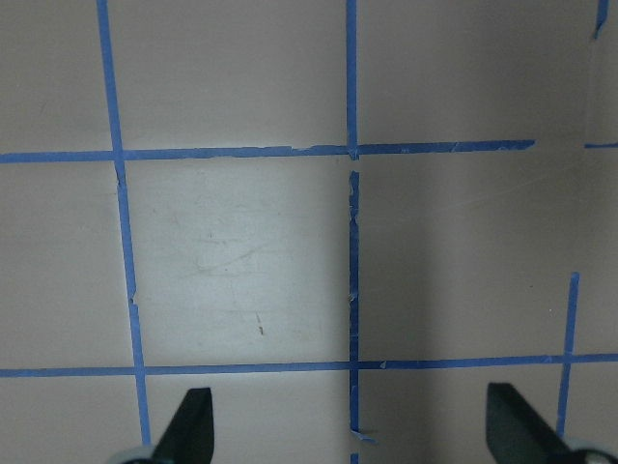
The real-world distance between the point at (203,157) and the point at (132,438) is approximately 34 centimeters.
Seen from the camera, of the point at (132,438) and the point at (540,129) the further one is the point at (132,438).
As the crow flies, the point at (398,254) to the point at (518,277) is 13 centimeters.
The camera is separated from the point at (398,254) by 48 centimeters.
